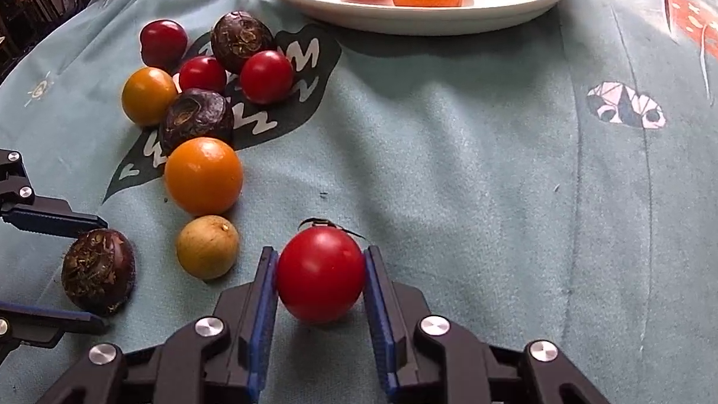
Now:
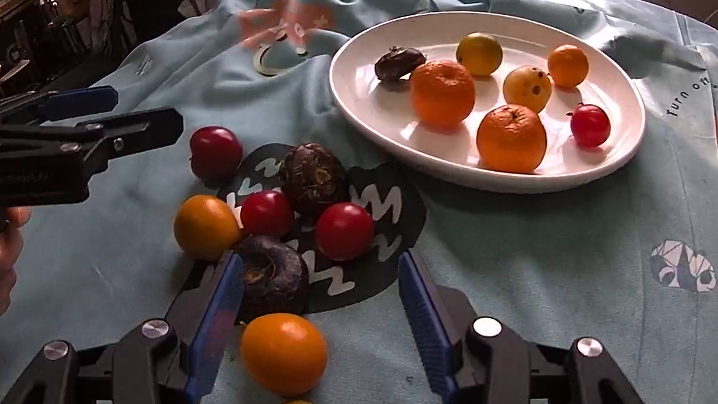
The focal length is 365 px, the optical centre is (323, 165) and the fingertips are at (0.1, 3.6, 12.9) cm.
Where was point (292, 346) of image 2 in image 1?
[208, 161]
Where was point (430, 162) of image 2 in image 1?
[343, 8]
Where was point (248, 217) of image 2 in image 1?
[185, 81]
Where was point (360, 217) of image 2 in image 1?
[280, 62]
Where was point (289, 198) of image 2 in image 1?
[219, 59]
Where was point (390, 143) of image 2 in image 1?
out of view
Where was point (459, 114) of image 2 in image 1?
out of view
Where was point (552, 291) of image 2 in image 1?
[472, 113]
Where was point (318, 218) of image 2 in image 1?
[242, 68]
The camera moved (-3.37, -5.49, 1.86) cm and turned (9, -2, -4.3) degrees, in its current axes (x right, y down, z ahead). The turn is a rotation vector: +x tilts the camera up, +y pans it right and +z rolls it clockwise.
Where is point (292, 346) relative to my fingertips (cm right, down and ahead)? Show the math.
Same point in image 1: (208, 161)
Lens distortion: too large to triangulate
Depth: about 13.2 cm
Right of the camera: about -1.2 cm
Down from the camera: about 7.2 cm
From the fingertips = (right, down, depth) - fingertips = (-1.2, 7.2, 13.2) - (0.1, 3.6, 12.9) = (-1.3, 3.6, 0.3) cm
Between the fingers? no
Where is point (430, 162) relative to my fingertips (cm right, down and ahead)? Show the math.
Same point in image 1: (343, 8)
Lens distortion: too large to triangulate
Depth: about 18.2 cm
Right of the camera: about 5.5 cm
Down from the camera: about -0.2 cm
From the fingertips = (right, down, depth) - fingertips = (5.5, -0.2, 18.2) - (0.1, 3.6, 12.9) = (5.4, -3.8, 5.3) cm
Between the fingers? no
